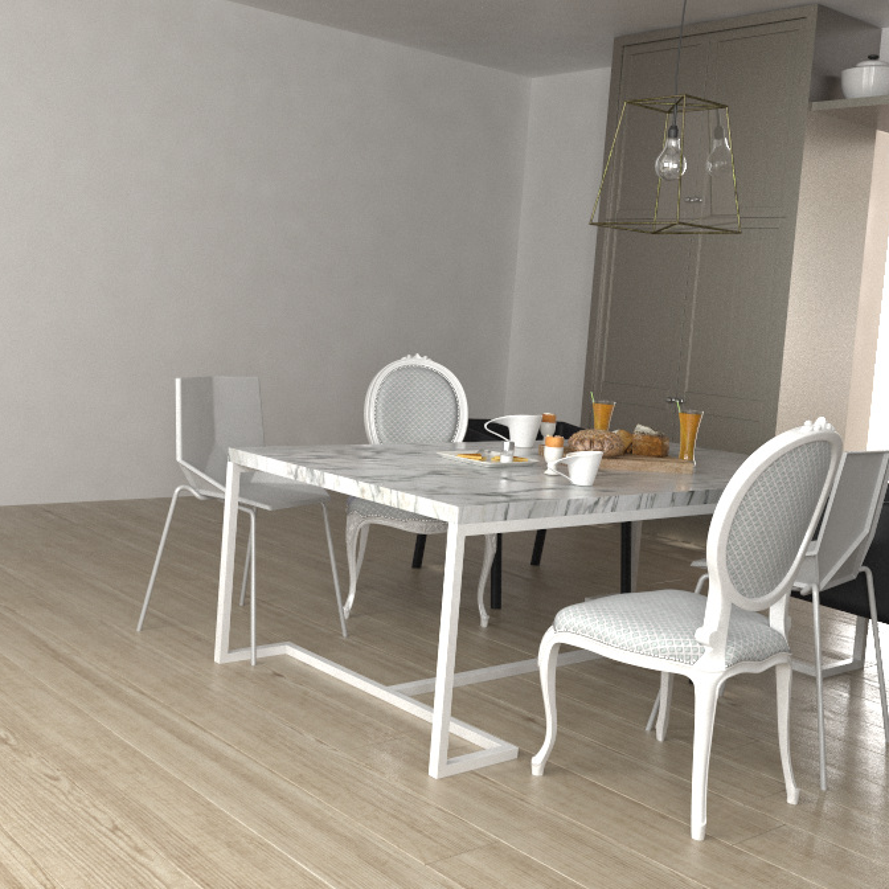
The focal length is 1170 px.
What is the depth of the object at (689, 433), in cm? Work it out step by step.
Edge pixels: (691, 409), (681, 459)
Physical size ≈ 14.9 cm
Size in the image = √((691 - 681)² + (459 - 409)²) = 51 px
Depth = focal length · physical size / size in the image = 1170 · 14.9 / 51 = 341.8 cm
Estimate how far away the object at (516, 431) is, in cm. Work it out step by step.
Edge pixels: (485, 426), (540, 426)
Physical size ≈ 17.0 cm
Size in the image = 540 - 485 = 55 px
Depth = focal length · physical size / size in the image = 1170 · 17.0 / 55 = 361.6 cm
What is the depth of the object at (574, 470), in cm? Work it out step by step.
Edge pixels: (546, 468), (599, 468)
Physical size ≈ 12.8 cm
Size in the image = 599 - 546 = 53 px
Depth = focal length · physical size / size in the image = 1170 · 12.8 / 53 = 282.6 cm
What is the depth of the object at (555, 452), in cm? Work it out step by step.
Edge pixels: (555, 435), (552, 474)
Physical size ≈ 10.2 cm
Size in the image = √((555 - 552)² + (474 - 435)²) = 39 px
Depth = focal length · physical size / size in the image = 1170 · 10.2 / 39 = 306.0 cm
